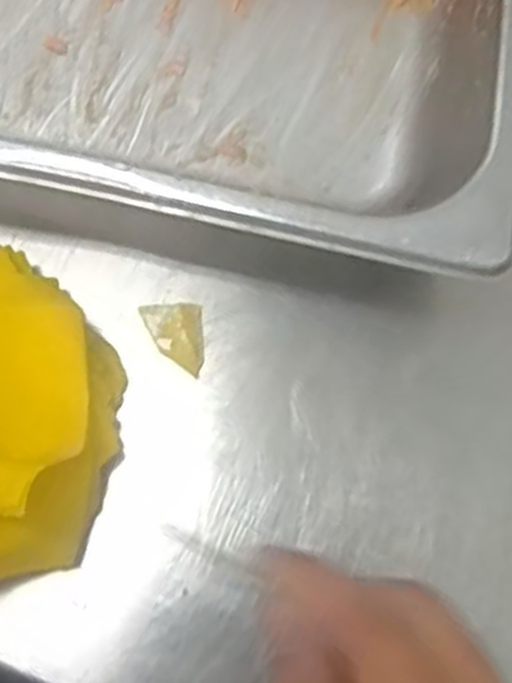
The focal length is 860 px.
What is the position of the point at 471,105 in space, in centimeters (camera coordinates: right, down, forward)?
(8.4, -9.3, 33.7)

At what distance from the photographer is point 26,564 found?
30.9 centimetres

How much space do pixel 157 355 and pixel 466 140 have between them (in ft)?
0.49

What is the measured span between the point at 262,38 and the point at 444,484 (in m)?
0.21

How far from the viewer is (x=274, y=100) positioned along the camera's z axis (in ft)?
1.26

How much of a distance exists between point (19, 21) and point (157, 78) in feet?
0.25

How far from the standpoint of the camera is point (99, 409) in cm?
32.4

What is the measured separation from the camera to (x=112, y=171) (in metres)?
0.30

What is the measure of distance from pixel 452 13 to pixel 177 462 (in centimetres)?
22.8

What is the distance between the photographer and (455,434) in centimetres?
36.3

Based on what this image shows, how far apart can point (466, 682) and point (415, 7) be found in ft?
0.92

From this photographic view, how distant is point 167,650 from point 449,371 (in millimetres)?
153

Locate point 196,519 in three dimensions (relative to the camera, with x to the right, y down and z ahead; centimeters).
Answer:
(-2.4, 6.6, 35.1)

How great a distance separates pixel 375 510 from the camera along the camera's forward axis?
13.88 inches

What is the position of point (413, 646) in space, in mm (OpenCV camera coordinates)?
(41, 79, 260)

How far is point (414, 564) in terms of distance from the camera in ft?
1.15

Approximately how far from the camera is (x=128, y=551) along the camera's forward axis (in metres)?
0.35

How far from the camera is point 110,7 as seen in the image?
0.39 meters
